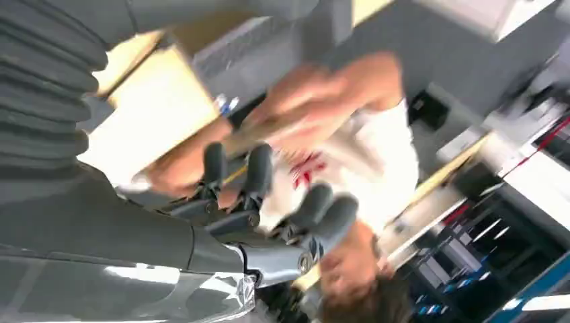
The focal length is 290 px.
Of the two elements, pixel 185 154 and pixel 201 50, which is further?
pixel 185 154

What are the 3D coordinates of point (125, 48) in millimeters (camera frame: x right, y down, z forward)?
(-239, -171, 430)

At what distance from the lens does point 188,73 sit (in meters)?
0.515

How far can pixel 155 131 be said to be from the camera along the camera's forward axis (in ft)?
1.850

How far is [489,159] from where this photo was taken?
8.257ft

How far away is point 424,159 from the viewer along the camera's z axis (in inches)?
98.71

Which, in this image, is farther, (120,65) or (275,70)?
(275,70)

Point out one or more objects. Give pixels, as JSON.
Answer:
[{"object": "thin card", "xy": [236, 175]}]

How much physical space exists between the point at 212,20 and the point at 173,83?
0.864ft

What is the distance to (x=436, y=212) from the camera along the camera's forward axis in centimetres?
259.0

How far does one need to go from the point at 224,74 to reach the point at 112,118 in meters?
0.209

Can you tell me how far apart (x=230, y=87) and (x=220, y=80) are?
0.031m

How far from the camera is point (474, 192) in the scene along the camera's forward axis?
8.256 ft

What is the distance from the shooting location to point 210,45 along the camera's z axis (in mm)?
244

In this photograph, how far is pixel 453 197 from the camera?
257.1 cm

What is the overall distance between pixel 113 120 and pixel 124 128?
0.026 meters

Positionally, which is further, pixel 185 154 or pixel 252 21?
pixel 185 154

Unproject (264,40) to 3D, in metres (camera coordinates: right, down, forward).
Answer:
(-0.039, -0.229, 0.537)
